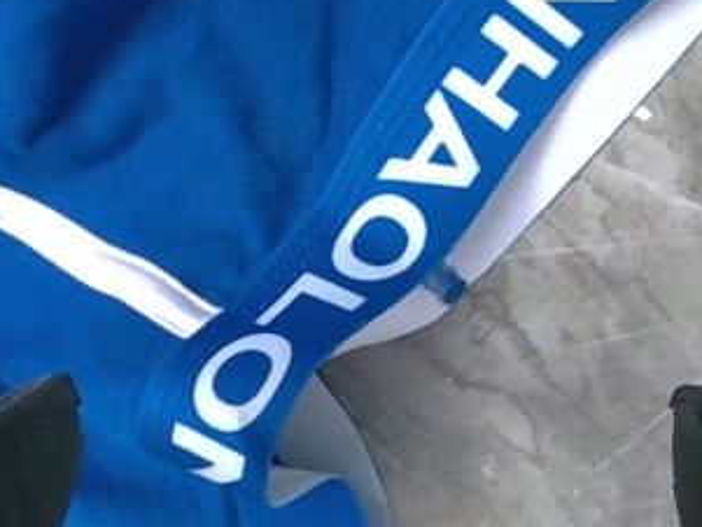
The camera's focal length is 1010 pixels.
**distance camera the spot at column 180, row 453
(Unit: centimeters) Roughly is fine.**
18

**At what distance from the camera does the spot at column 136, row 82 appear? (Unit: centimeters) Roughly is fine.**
21

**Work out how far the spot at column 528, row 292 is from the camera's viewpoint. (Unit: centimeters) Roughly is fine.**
22

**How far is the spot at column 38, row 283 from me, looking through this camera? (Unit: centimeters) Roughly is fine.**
22

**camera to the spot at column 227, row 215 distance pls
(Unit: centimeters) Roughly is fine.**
21

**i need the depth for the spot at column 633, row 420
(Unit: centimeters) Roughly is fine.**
22

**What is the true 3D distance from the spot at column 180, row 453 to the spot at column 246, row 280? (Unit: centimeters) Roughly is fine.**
4

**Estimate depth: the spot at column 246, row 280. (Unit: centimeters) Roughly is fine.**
21

